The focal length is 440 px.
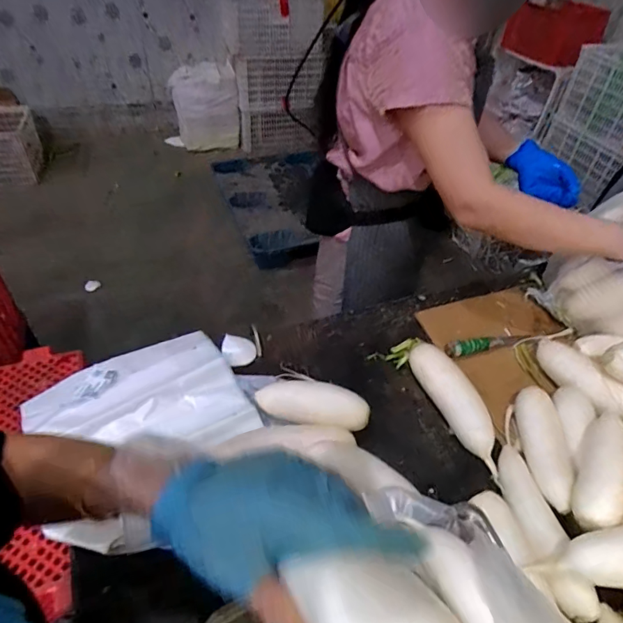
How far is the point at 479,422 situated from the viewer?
24.64 inches

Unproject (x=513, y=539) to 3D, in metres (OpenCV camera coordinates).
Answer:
(0.234, 0.264, 0.510)

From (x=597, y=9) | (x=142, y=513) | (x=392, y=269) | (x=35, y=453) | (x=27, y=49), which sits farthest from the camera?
(x=597, y=9)

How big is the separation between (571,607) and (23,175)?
181.1 cm

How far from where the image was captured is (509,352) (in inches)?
29.73

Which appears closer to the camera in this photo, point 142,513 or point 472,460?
point 142,513

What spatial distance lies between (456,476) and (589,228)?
385mm

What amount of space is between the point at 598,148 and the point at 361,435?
1.658 meters

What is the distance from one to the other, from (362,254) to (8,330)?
0.891 meters

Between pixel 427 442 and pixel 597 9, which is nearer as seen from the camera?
pixel 427 442

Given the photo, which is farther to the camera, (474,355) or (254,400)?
(474,355)

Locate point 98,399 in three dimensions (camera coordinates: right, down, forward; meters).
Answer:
(-0.290, 0.120, 0.601)

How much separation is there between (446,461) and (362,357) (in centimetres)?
21.4

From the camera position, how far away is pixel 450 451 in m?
0.638

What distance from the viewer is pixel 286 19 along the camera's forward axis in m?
1.446

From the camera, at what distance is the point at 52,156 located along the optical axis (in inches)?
61.65

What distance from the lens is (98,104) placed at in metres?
1.720

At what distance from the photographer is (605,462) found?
1.754ft

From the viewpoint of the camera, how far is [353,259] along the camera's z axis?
39.15 inches

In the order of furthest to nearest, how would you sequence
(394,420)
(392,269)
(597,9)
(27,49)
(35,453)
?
(597,9) > (27,49) > (392,269) > (394,420) > (35,453)

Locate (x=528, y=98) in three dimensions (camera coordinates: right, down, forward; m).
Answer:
(1.019, -0.999, 2.068)

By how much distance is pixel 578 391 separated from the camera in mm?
648

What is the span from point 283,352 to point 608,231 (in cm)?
49.8
